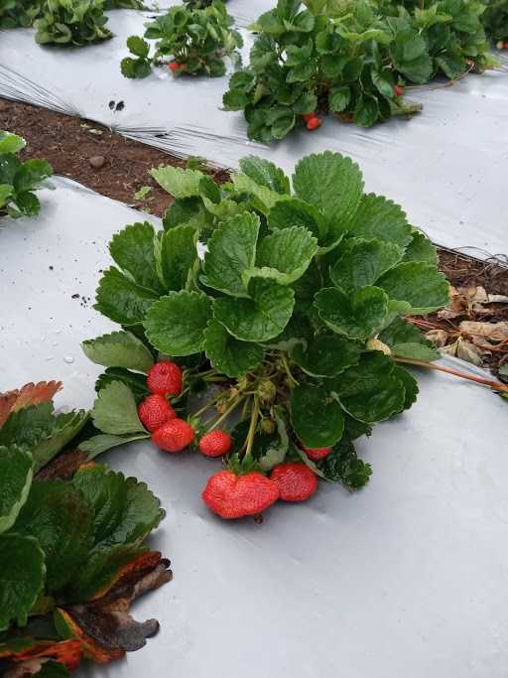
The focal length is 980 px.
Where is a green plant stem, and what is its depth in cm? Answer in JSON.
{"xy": [252, 429], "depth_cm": 70.2}
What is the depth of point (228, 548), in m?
0.682
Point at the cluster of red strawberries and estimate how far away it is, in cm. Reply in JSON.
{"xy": [215, 446], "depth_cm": 70.8}
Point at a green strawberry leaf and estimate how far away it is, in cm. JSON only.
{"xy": [58, 528], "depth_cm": 60.7}
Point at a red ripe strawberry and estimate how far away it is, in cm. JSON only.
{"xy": [239, 493], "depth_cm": 66.7}
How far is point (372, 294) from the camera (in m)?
0.644
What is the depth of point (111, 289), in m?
0.722
